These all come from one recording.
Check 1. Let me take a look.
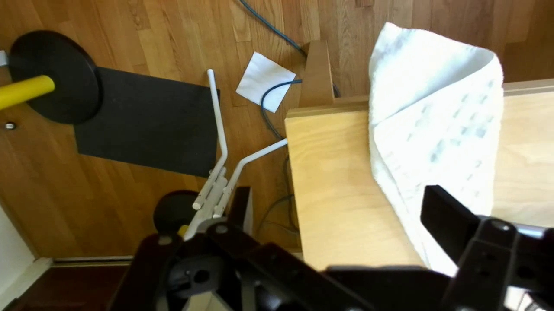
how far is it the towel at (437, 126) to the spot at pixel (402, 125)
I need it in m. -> 0.04
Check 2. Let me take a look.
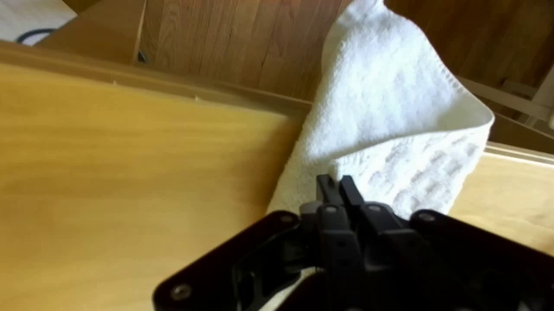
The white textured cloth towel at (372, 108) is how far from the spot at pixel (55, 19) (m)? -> 0.88
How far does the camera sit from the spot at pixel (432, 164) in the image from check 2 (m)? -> 0.19
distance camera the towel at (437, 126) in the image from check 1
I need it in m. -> 0.37
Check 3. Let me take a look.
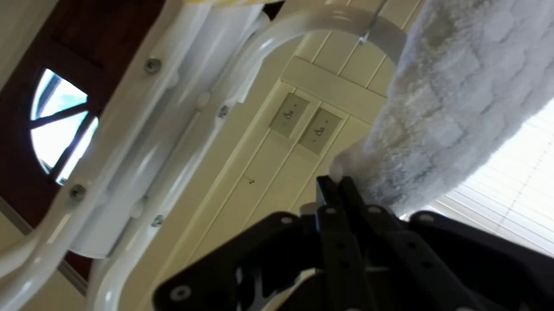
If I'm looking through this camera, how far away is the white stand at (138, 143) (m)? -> 0.18
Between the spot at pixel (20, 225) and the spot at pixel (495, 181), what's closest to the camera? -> spot at pixel (495, 181)
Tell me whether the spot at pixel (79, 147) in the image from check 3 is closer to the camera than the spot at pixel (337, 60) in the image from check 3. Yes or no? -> No.
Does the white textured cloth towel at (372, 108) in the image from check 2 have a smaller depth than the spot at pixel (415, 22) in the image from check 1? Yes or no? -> Yes.
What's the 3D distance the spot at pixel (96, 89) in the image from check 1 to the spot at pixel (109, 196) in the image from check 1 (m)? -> 0.56
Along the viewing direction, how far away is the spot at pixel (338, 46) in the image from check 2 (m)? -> 0.18
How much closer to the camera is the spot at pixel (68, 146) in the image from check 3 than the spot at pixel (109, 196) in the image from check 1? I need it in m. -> 0.44
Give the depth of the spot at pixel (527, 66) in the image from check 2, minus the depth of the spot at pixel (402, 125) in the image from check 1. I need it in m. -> 0.87
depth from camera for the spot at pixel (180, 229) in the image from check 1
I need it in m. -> 1.53
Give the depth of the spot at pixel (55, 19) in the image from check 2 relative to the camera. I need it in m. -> 0.76
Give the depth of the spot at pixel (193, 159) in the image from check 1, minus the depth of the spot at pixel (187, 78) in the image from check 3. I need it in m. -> 1.20
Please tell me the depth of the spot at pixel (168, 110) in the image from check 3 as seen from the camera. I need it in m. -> 0.18
